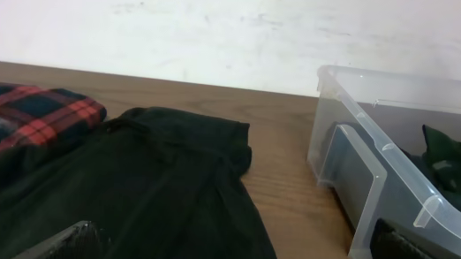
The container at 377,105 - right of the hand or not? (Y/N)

Y

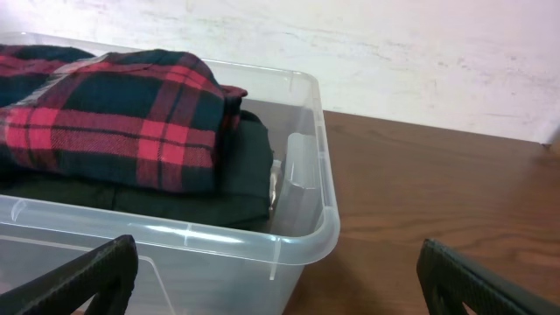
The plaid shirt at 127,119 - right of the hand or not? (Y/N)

N

